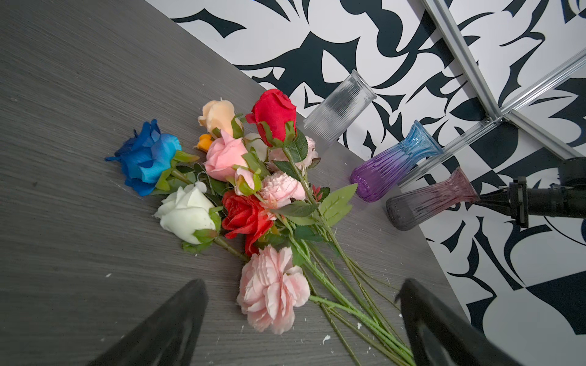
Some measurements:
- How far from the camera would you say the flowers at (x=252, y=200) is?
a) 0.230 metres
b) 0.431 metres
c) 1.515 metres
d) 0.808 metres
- a) 0.230 metres
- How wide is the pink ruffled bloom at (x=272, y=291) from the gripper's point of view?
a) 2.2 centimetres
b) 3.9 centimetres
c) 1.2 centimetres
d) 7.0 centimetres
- d) 7.0 centimetres
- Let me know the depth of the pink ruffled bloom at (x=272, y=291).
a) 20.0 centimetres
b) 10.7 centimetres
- a) 20.0 centimetres
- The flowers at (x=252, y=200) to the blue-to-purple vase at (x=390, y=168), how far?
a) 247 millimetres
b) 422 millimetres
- b) 422 millimetres
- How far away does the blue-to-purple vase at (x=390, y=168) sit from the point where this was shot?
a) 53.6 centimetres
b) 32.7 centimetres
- a) 53.6 centimetres
